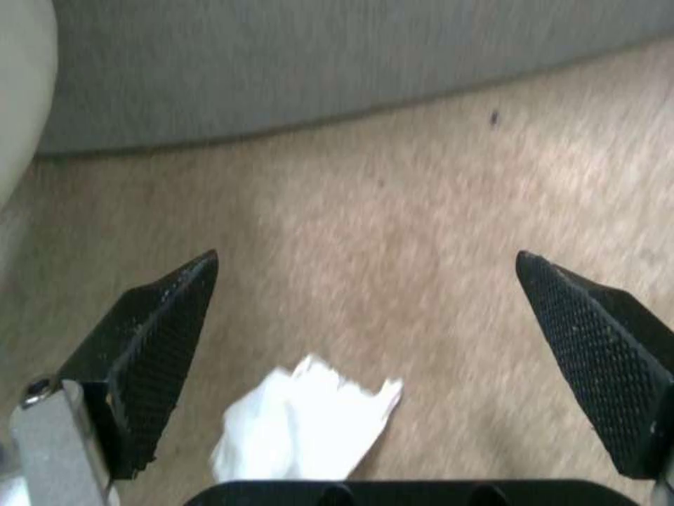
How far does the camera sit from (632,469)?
0.249 ft

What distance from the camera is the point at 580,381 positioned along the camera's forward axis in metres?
0.09

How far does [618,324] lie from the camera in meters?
0.08

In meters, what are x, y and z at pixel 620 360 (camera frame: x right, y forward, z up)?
(0.065, 0.079, -0.019)

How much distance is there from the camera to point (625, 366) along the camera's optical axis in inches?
3.04

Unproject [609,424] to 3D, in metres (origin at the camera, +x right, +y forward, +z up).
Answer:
(0.066, 0.082, -0.031)

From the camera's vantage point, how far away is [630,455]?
0.08 m

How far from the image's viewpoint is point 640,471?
0.07 metres

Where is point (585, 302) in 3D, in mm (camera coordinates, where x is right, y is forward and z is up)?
(66, 90, -10)

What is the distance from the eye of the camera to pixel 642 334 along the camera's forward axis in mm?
78

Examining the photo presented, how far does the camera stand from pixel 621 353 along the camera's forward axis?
0.08 metres

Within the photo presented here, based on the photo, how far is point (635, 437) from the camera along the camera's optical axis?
0.246ft
